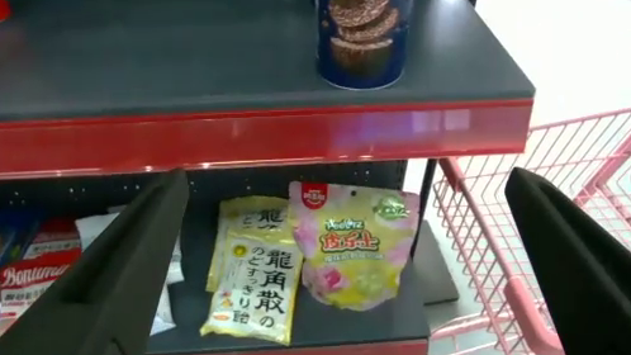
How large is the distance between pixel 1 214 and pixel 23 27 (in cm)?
47.6

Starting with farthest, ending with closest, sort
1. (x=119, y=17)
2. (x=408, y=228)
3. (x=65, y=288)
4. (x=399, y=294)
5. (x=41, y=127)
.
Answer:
(x=399, y=294) > (x=408, y=228) > (x=119, y=17) > (x=41, y=127) > (x=65, y=288)

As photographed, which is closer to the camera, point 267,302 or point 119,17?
point 119,17

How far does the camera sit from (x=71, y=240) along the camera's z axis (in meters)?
0.689

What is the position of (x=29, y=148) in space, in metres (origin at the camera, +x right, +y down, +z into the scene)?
(-0.201, -0.020, 0.289)

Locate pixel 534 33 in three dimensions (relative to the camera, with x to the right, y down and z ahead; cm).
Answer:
(129.5, -85.2, 249.5)

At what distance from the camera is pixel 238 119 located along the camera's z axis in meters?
0.290

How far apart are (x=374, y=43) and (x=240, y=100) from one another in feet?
0.324

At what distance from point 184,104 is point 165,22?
156 mm

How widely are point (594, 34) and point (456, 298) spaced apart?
2153mm

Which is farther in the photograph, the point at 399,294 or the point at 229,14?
the point at 399,294

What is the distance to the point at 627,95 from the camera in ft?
6.732

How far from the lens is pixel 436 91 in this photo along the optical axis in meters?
0.297

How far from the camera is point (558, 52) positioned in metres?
2.344

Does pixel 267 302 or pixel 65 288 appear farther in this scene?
pixel 267 302

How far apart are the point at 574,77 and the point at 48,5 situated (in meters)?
2.396

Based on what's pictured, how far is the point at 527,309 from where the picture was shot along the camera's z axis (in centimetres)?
39.4

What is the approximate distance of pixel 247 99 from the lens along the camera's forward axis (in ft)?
0.957

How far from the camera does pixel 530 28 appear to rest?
2.545 metres

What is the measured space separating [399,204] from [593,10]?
115.67 inches

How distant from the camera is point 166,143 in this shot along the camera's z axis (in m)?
0.293

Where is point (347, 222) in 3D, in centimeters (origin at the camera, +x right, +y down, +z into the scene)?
(4.2, 6.0, 54.6)

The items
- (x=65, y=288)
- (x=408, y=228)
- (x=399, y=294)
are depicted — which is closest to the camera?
(x=65, y=288)
